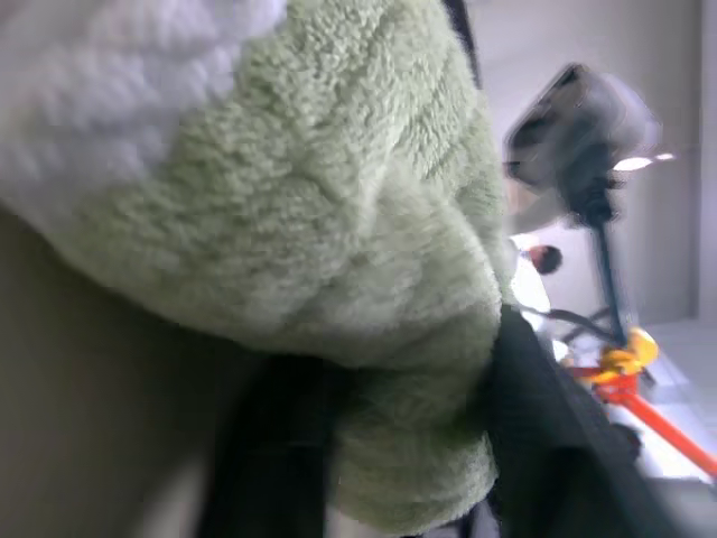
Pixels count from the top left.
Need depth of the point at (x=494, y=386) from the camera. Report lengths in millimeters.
Approximately 68 mm.
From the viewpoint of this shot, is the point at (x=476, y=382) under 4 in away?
yes
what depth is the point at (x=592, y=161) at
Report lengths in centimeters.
The camera is 15.6 cm from the point at (x=592, y=161).
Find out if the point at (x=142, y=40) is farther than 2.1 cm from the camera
yes
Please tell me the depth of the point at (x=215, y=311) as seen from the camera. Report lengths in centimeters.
That's 5.5 cm.
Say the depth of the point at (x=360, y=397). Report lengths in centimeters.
Looks like 7.3 cm.
